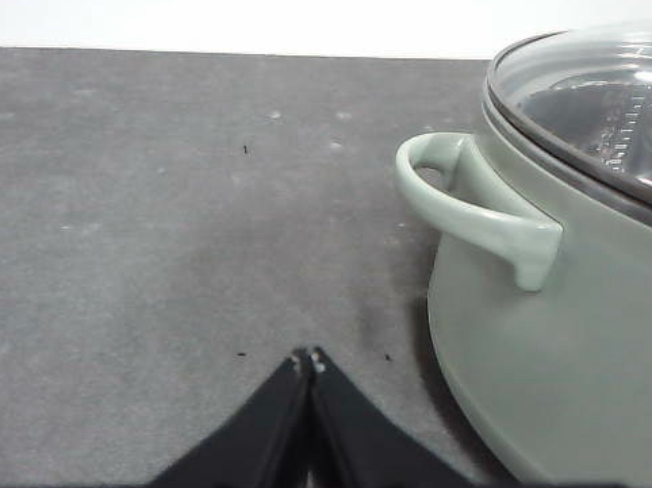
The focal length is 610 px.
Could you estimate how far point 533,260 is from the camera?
188mm

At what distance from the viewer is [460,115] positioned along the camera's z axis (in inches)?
23.41

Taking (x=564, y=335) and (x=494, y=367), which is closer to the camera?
(x=564, y=335)

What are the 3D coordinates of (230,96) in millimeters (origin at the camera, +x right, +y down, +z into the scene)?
(-94, -146, 603)

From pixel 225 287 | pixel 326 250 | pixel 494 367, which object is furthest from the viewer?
pixel 326 250

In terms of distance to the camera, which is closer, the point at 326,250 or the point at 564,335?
the point at 564,335

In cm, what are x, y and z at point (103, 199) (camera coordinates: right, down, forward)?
(-15.4, -3.1, 42.1)

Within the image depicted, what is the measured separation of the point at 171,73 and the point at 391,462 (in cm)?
63.1

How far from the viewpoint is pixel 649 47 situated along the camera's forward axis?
0.315m

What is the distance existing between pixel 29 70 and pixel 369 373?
20.81 inches

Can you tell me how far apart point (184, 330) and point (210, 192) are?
0.148 meters

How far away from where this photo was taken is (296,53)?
739mm

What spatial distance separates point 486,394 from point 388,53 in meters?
0.599

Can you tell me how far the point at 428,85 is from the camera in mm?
664

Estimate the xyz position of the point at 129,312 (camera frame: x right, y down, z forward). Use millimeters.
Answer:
(-105, 37, 324)

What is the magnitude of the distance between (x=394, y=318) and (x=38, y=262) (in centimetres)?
20.8

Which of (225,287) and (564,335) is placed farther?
(225,287)

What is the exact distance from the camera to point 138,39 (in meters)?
0.706

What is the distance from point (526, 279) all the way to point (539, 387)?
0.040m

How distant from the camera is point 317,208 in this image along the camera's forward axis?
0.429 meters

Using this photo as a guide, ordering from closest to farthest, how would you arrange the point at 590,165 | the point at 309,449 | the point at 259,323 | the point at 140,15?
the point at 309,449 → the point at 590,165 → the point at 259,323 → the point at 140,15

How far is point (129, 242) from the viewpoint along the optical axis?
0.378 meters

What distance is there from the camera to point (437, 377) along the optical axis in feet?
0.980
